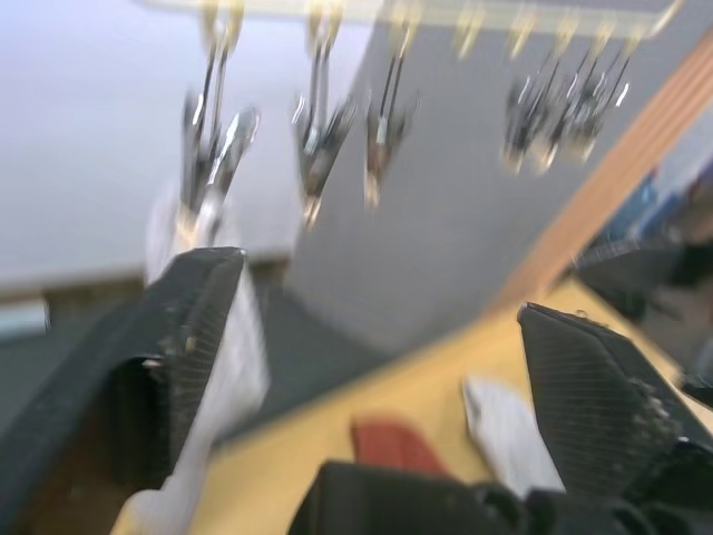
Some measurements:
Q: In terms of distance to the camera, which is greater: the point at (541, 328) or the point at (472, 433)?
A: The point at (472, 433)
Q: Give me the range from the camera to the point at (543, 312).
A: About 3.8 inches
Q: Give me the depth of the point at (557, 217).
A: About 21.9 inches
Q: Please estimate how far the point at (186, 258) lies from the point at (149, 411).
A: About 1.2 inches
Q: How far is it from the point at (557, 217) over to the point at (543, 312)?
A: About 20.2 inches
